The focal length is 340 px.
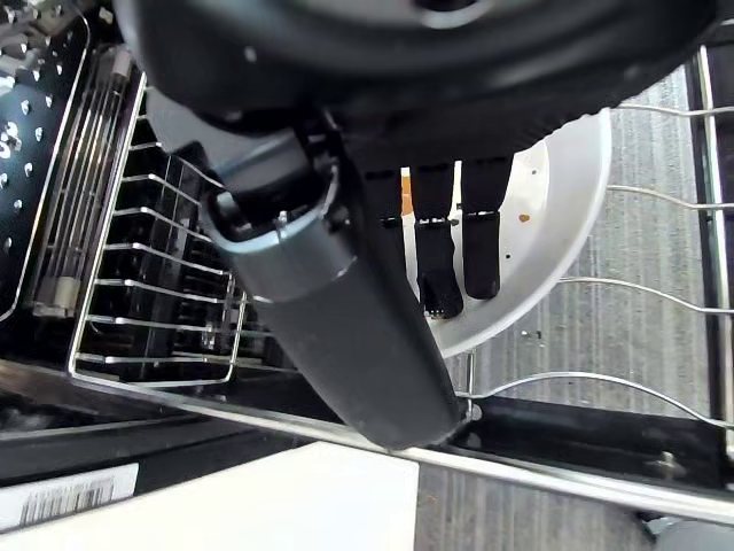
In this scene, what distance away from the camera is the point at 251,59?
0.137 feet

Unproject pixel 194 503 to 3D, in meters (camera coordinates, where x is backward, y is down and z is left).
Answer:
(-0.223, 0.138, 0.112)

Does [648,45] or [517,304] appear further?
[517,304]

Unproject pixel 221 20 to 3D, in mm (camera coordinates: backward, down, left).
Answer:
(-40, -31, 17)

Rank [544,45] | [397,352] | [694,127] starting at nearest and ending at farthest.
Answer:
[544,45] → [397,352] → [694,127]

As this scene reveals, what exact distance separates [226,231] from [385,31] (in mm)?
35

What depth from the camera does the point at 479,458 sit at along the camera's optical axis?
0.418ft

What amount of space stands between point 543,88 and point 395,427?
7.5 centimetres

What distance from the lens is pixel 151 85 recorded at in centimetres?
4.7

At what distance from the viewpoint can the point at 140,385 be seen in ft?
0.61

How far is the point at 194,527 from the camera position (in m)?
0.22

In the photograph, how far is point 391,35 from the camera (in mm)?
41

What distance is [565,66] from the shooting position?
45 mm

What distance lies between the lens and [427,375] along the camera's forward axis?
78mm

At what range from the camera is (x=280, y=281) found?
0.05 m

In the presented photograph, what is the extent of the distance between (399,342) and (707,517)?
0.371 feet

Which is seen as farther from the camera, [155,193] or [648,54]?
[155,193]

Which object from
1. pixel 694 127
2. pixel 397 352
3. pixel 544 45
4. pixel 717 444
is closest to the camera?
pixel 544 45

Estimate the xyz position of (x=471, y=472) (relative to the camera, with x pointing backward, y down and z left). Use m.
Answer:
(-0.127, 0.067, -0.038)

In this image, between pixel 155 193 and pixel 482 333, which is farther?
pixel 155 193

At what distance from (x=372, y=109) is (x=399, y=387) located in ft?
0.18

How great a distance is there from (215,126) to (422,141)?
0.118ft
